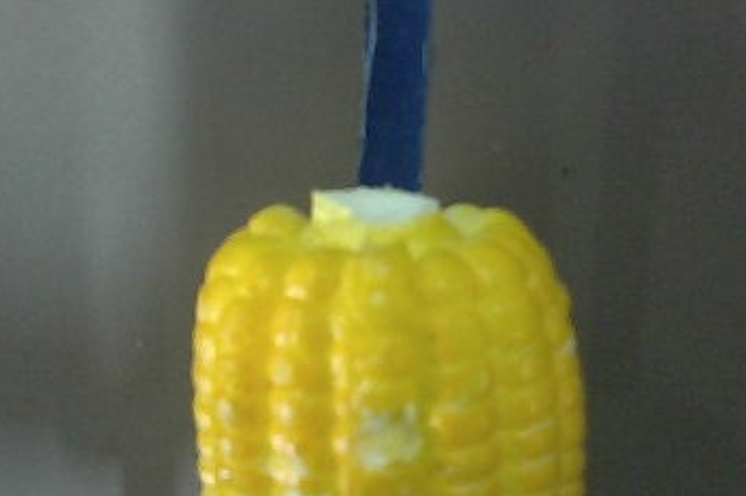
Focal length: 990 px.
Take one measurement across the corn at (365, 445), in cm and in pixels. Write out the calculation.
True span: about 4.7 cm
Endpoints: (199, 445), (582, 445)
Span in pixels = 582 - 199 = 383 px
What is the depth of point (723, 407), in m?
0.16
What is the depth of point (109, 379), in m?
0.16
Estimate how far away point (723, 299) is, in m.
0.16
